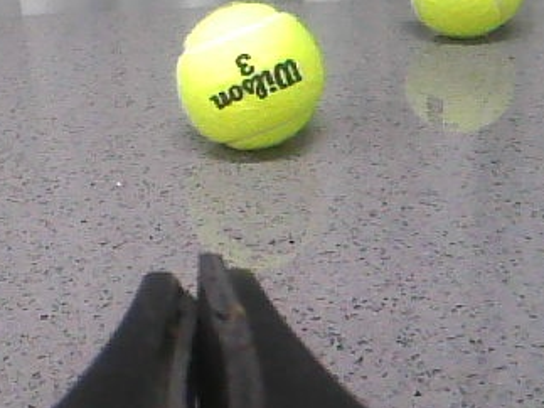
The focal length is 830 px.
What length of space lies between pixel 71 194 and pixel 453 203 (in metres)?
0.159

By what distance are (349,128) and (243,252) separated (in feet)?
0.410

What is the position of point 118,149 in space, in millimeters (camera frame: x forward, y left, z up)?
(397, 74, 26)

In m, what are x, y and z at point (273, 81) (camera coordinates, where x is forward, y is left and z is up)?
(0.357, -0.001, 0.053)

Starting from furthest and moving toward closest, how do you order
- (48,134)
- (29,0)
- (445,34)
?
1. (29,0)
2. (445,34)
3. (48,134)

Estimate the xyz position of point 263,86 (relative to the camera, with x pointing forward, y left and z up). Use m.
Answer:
(0.356, 0.004, 0.050)

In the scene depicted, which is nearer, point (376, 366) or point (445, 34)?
point (376, 366)

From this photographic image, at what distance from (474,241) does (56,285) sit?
0.151 m

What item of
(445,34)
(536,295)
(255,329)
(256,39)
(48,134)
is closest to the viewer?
(255,329)

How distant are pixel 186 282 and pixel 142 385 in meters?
0.210

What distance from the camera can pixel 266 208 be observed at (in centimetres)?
33.9

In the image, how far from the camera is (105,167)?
37.8 cm

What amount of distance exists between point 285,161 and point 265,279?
9.8cm

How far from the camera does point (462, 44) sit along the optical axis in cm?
52.8

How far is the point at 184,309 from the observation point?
101 mm

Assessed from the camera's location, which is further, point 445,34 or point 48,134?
point 445,34

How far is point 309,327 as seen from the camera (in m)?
0.267

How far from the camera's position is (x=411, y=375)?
0.247 metres

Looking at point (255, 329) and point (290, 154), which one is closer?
point (255, 329)

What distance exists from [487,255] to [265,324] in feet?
0.724

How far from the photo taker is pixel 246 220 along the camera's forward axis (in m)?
0.329

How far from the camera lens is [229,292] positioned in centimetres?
10.5

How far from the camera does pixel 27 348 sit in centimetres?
26.0
